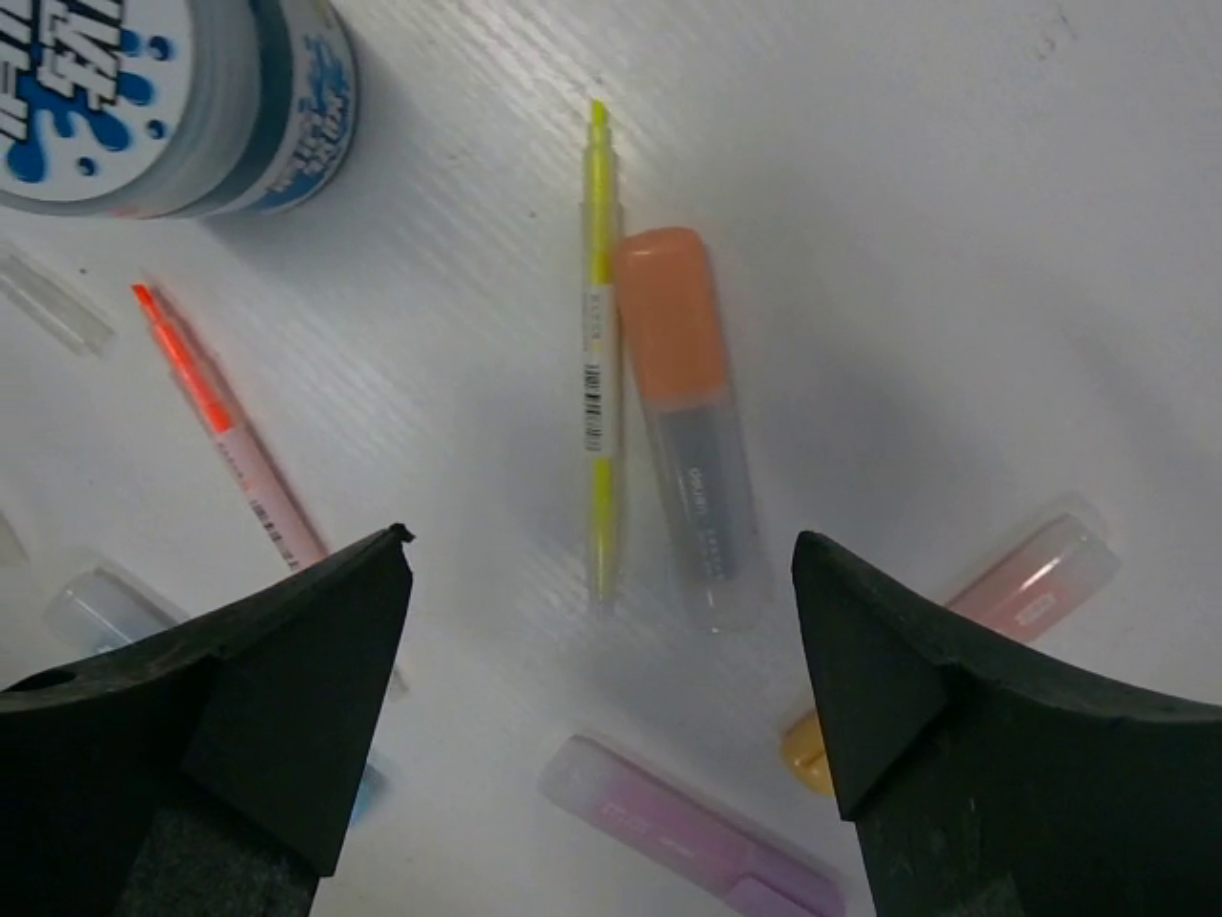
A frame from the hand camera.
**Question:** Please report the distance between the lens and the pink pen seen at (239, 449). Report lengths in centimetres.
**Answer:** Close to 21.7 centimetres.

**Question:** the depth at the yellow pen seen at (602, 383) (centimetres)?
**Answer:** Looks like 21.2 centimetres.

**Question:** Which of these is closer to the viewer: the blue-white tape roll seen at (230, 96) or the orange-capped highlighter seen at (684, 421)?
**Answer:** The nearer one is the blue-white tape roll.

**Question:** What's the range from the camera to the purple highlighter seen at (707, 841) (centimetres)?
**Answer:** 25.3 centimetres.

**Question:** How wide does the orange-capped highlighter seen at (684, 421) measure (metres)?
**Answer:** About 0.026 metres.

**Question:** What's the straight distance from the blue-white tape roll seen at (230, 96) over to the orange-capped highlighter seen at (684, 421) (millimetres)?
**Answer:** They're about 124 millimetres apart.

